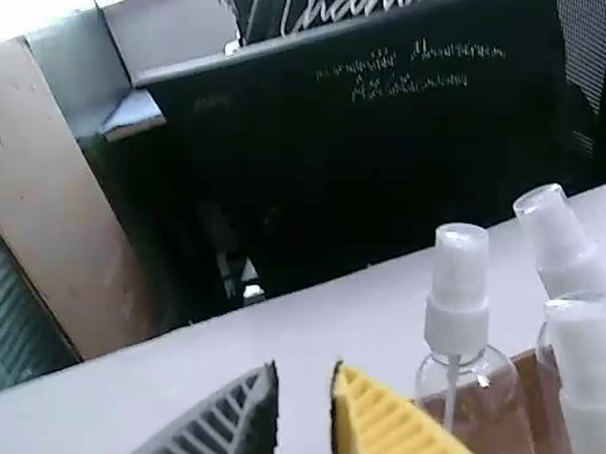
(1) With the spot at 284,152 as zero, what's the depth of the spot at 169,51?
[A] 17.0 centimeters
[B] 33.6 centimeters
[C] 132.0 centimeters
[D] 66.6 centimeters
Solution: C
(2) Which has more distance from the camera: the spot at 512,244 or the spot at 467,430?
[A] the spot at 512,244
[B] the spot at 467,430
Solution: A
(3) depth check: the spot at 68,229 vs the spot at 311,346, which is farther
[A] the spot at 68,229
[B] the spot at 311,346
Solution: A
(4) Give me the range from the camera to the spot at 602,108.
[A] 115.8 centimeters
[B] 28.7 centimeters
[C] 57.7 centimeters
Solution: C
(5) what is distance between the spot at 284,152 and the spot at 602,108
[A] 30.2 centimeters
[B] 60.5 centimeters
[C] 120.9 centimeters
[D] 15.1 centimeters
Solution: A
